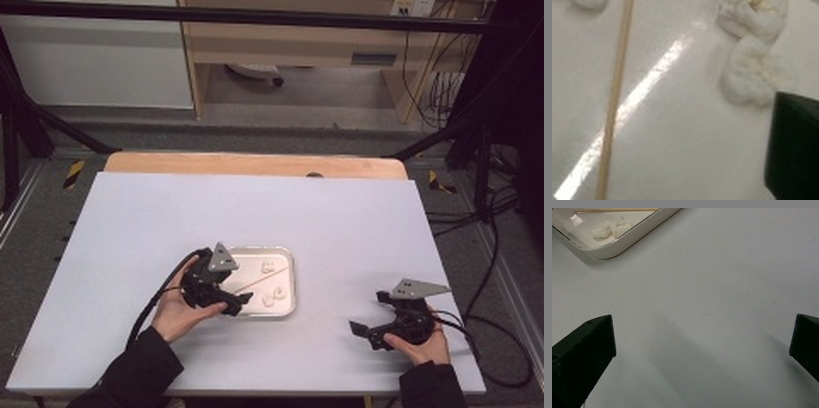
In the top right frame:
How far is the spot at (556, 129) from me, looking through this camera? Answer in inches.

5.6 in

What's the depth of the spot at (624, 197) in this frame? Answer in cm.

13.9 cm

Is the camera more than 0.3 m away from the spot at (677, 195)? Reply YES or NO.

NO

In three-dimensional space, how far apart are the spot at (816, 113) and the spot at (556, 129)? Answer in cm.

8.4 cm

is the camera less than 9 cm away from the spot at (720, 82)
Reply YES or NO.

NO

